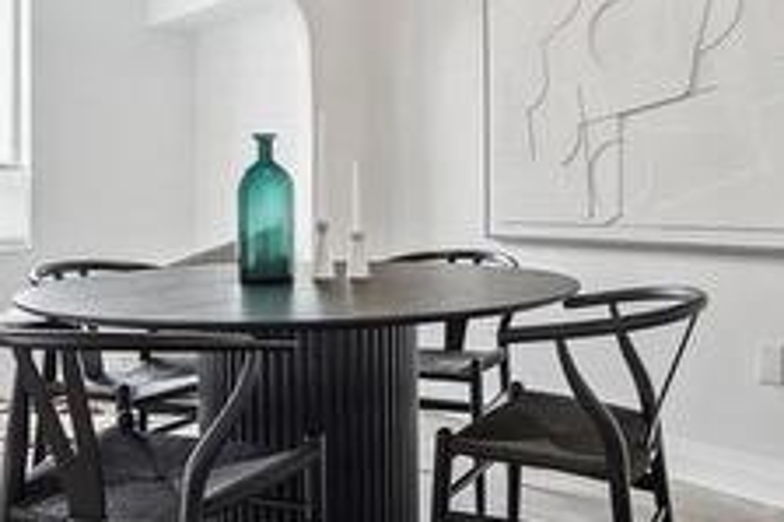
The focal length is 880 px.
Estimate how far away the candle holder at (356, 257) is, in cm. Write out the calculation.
Endpoints: (353, 228), (359, 279)
Physical size ≈ 12.7 cm
Apparent size = √((359 - 353)² + (279 - 228)²) = 51 px
Depth = focal length × physical size / apparent size = 880 × 12.7 / 51 = 219.1 cm
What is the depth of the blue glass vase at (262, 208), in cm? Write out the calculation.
Endpoints: (266, 132), (265, 286)
Physical size ≈ 37.2 cm
Apparent size = √((266 - 265)² + (286 - 132)²) = 154 px
Depth = focal length × physical size / apparent size = 880 × 37.2 / 154 = 212.6 cm
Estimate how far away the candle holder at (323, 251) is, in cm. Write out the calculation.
Endpoints: (318, 219), (323, 282)
Physical size ≈ 16.6 cm
Apparent size = √((323 - 318)² + (282 - 219)²) = 63 px
Depth = focal length × physical size / apparent size = 880 × 16.6 / 63 = 231.9 cm
